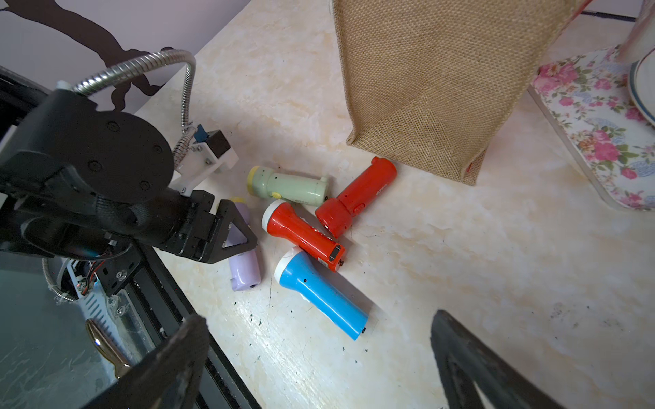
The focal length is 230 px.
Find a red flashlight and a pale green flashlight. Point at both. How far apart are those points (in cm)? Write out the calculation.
Red flashlight: pixel (335, 213), depth ≈ 29.4 cm
Pale green flashlight: pixel (305, 191), depth ≈ 32.4 cm
Offset across the image ≈ 4.9 cm
Depth offset = 32.4 − 29.4 = 3.0 cm
Total distance = √(offset across the image² + depth offset²) = √(4.9² + 3.0²) = 5.7 cm
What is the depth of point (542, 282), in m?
0.249
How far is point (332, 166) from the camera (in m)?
0.370
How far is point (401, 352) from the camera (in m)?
0.254
